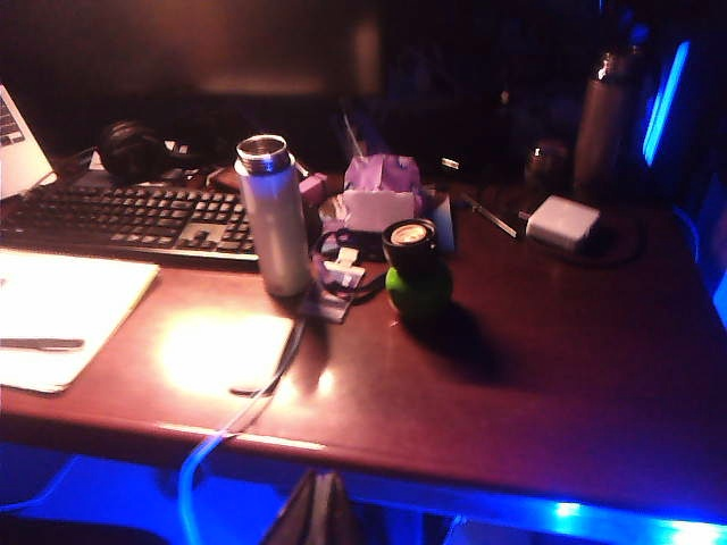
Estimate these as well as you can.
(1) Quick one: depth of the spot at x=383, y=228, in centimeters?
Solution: 73.0 centimeters
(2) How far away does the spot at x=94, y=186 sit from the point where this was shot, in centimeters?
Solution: 85.9 centimeters
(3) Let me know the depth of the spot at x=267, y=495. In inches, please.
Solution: 52.4 inches
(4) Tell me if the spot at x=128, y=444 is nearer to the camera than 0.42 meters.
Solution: No
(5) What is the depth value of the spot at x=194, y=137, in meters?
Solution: 0.969 meters
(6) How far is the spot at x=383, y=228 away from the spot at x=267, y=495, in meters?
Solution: 0.919 meters
